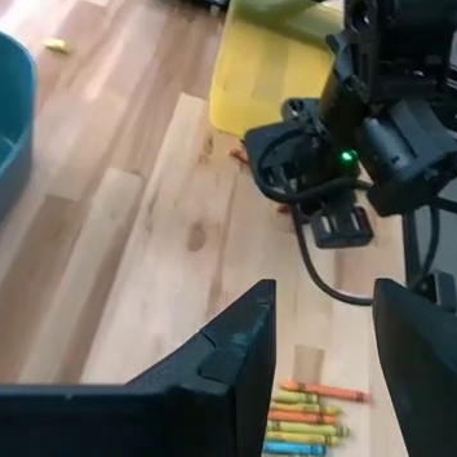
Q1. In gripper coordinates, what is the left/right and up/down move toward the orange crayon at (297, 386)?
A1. left 4 mm and down 220 mm

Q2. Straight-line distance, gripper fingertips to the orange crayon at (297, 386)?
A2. 314 mm

